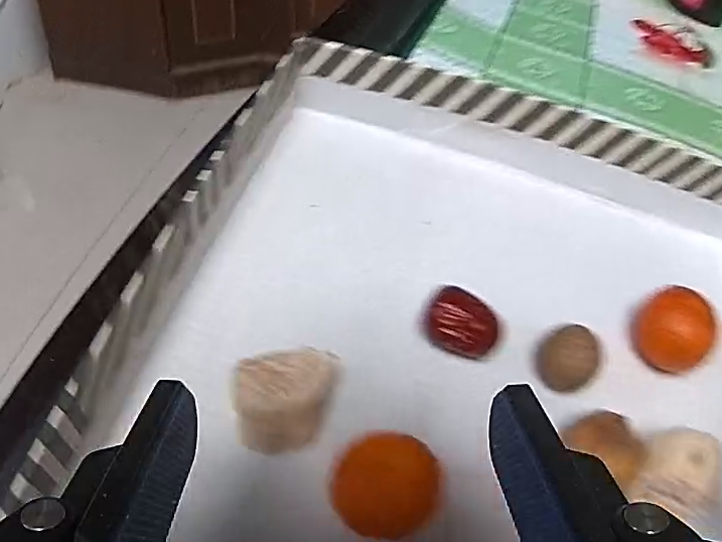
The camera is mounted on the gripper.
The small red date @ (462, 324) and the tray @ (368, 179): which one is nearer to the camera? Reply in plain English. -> Of the tray @ (368, 179) and the small red date @ (462, 324), the one nearer the lens is the small red date.
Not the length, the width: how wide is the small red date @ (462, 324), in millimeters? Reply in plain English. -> A grasp on the small red date @ (462, 324) requires a jaw opening of about 26 mm.
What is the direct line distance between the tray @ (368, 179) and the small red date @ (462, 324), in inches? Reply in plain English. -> The Euclidean distance from the tray @ (368, 179) to the small red date @ (462, 324) measures 3.3 in.
